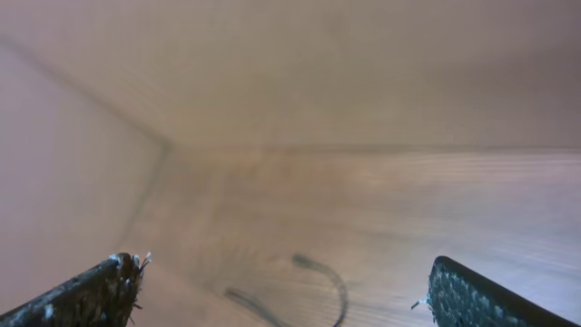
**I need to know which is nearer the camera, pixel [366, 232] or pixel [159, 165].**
pixel [366, 232]

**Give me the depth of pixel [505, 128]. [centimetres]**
41.0 centimeters

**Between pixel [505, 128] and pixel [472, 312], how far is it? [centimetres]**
43.2 centimeters

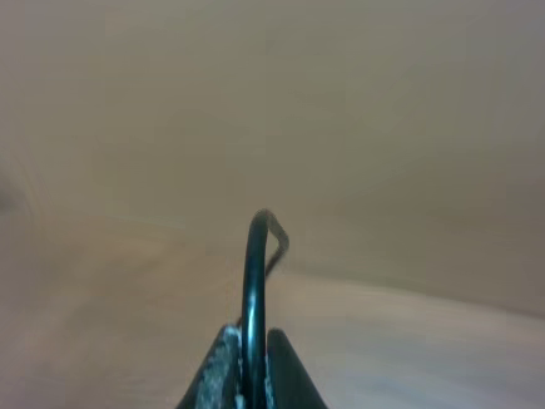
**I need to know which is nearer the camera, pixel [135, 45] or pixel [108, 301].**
pixel [135, 45]

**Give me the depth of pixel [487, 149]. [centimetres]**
44.2 centimeters

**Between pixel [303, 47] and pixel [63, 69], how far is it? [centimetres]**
37.7 centimeters

